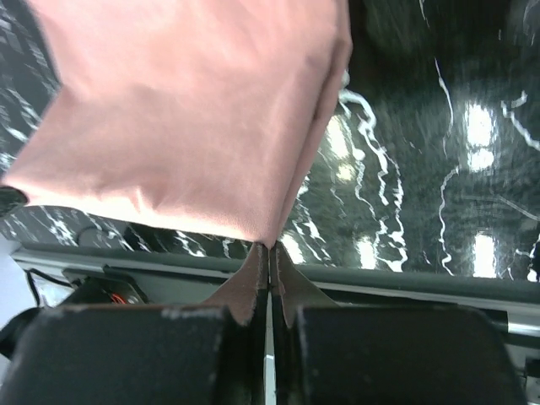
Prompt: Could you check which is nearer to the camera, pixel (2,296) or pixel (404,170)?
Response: pixel (404,170)

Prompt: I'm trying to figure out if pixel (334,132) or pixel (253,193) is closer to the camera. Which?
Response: pixel (253,193)

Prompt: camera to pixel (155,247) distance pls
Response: approximately 39.9cm

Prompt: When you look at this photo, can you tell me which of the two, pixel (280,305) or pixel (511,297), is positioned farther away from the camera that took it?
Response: pixel (511,297)

